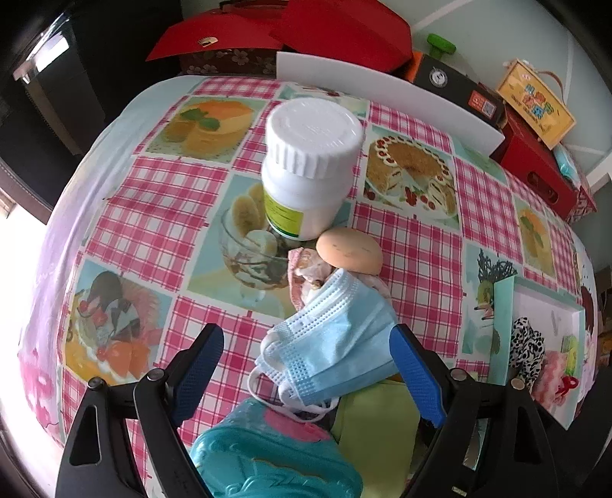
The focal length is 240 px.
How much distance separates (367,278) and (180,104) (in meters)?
0.319

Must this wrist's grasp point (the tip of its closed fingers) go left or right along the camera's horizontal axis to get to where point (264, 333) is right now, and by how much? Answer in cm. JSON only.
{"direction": "left", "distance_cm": 2.9}

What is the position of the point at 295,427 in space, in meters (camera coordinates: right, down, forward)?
(-0.006, 0.097, 0.114)

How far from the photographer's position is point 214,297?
16.9 centimetres

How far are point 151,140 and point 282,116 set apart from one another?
21.2 cm

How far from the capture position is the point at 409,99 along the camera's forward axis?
0.270 metres

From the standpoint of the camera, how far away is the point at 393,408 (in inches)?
5.24

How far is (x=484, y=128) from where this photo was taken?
25.6 cm

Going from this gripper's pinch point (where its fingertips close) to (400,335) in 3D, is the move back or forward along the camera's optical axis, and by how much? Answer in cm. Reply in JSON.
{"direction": "back", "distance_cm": 3.3}

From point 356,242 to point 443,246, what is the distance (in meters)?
0.107

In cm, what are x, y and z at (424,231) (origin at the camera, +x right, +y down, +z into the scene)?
(11.4, -3.1, 20.4)

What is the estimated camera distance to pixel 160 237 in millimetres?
176

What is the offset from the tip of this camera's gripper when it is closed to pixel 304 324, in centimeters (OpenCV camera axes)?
(0.0, 0.3, 1.2)

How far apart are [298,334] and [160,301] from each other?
0.378 ft

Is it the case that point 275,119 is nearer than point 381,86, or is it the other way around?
point 275,119

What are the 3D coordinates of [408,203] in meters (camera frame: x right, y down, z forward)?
(0.103, -0.059, 0.211)

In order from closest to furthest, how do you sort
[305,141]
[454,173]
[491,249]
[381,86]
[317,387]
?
[305,141], [317,387], [491,249], [454,173], [381,86]

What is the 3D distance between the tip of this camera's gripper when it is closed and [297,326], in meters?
0.014

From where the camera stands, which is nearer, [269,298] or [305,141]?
[305,141]

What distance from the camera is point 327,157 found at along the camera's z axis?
0.098 meters

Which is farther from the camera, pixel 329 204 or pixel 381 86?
pixel 381 86

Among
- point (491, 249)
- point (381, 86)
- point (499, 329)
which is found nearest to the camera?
point (499, 329)

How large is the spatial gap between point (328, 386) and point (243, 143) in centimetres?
23.0

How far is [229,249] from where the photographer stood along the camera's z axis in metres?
0.182

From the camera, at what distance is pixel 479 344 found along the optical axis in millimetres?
172

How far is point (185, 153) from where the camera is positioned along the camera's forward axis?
0.673 ft

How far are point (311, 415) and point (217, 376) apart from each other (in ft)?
0.241
